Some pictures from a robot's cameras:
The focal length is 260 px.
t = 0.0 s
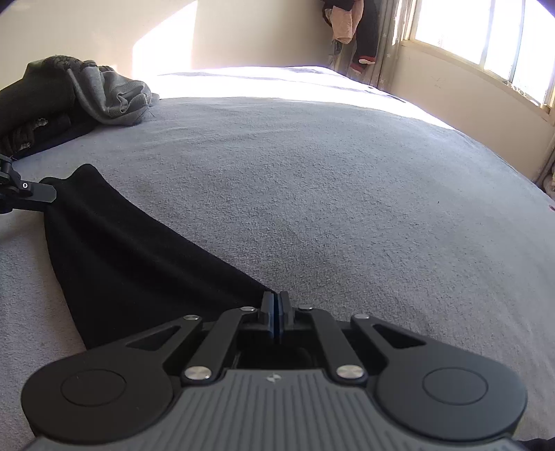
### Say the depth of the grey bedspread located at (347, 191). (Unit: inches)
10.7 in.

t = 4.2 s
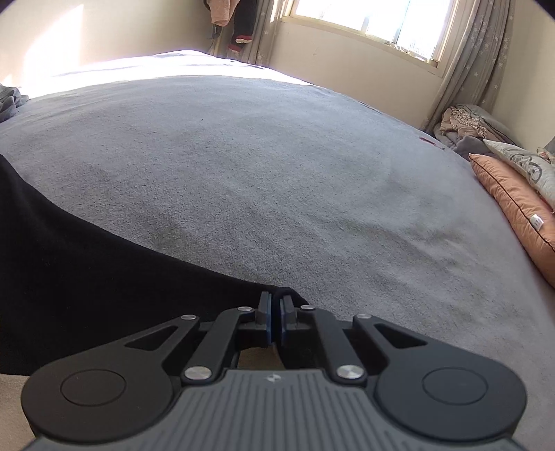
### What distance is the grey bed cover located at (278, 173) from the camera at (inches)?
10.9 in.

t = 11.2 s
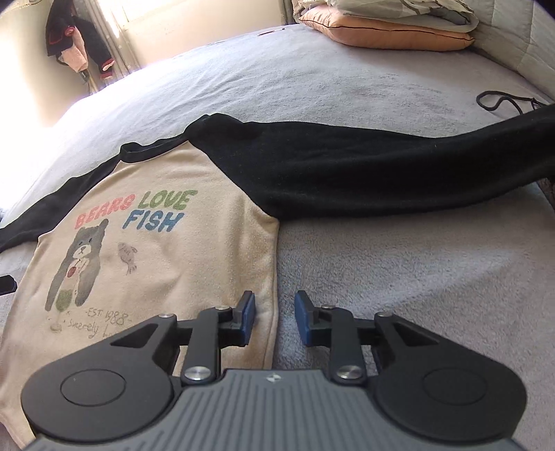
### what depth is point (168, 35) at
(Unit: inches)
67.3 in.

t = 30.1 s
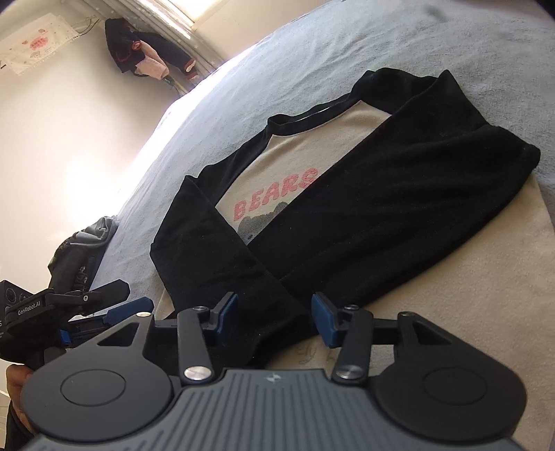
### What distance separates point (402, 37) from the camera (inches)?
11.2 in.

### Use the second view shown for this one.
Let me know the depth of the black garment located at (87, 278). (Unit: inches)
4.7 in.

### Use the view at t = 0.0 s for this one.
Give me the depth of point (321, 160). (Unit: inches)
12.5 in.

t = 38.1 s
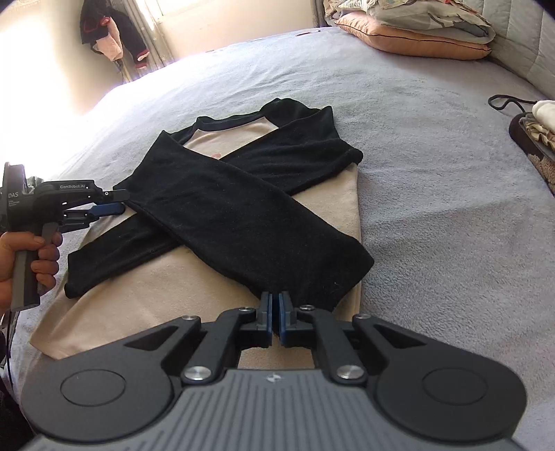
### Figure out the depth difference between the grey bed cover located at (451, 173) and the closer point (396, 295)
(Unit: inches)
2.2 in.

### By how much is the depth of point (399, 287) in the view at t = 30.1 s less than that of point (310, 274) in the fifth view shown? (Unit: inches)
2.2 in.

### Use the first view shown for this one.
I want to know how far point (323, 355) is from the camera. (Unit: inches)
2.6 in.

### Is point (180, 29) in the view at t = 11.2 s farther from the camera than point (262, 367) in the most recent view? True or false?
True.

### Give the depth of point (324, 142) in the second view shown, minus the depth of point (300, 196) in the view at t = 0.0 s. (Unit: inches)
6.2 in.

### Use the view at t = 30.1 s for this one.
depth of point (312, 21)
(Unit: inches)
29.0 in.

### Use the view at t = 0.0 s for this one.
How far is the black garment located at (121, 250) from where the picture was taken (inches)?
5.7 in.

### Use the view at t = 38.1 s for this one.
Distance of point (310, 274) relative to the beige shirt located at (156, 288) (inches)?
5.9 in.

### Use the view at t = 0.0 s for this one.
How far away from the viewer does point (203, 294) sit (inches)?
5.4 in.

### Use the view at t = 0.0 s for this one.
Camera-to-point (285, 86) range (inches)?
28.6 in.

